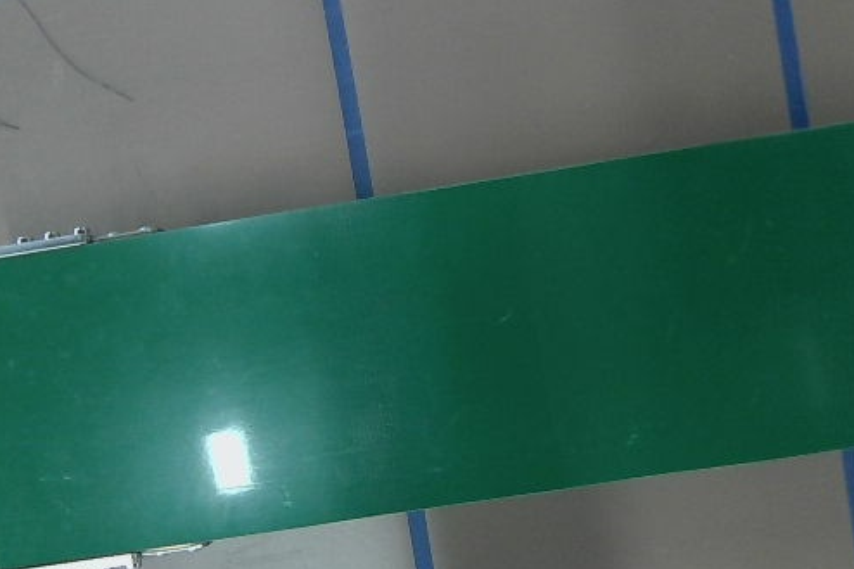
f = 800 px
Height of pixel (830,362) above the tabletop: 5.7 cm
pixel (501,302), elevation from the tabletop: 5.9 cm
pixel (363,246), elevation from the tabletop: 6.2 cm
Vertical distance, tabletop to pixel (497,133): 0.0 cm
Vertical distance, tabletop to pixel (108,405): 6.4 cm
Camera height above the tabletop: 44.9 cm
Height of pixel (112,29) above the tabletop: 0.0 cm
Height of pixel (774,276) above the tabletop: 5.7 cm
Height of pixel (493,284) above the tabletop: 5.9 cm
